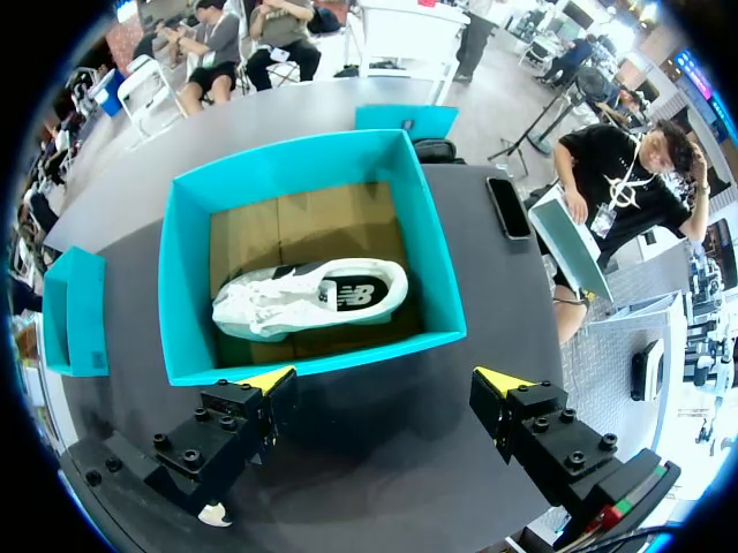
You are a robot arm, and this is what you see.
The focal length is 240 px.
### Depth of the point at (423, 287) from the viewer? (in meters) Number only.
0.355

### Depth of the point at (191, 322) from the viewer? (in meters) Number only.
0.274

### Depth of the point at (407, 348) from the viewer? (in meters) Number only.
0.248

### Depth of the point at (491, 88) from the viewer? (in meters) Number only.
1.832

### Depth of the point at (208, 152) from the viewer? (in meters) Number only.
0.620

